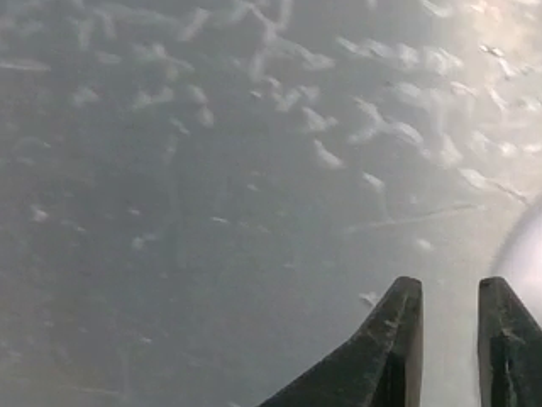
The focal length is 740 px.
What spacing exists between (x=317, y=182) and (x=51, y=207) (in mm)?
103

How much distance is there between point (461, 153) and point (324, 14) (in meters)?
0.060

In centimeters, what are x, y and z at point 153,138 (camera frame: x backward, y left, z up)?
(-25.8, 3.6, 2.1)

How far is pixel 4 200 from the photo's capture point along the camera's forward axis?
293mm

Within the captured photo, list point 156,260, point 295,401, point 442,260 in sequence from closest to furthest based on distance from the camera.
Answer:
point 295,401, point 442,260, point 156,260

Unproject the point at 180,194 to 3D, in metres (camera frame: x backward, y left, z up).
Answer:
(-0.254, 0.028, 0.003)

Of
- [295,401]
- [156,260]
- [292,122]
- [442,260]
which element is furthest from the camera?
[156,260]

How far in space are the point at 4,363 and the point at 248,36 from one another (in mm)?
151

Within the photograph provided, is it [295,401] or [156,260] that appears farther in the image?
[156,260]

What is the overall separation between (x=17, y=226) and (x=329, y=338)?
0.126 metres

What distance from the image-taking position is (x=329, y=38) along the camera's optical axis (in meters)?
0.224

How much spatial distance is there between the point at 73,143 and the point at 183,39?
5.6 cm

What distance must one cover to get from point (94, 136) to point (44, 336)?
74mm

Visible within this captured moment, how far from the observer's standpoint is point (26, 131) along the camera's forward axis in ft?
0.938

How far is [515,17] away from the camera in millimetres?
195

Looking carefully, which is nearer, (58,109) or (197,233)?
(197,233)

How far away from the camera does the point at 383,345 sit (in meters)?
0.104

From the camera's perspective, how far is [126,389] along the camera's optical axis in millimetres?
269

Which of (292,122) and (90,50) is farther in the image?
(90,50)

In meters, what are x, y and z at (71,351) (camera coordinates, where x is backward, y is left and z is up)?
(-0.280, 0.067, -0.052)

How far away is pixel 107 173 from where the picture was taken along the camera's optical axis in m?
0.269

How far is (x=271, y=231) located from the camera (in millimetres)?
237

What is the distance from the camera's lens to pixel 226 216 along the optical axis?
24.5cm
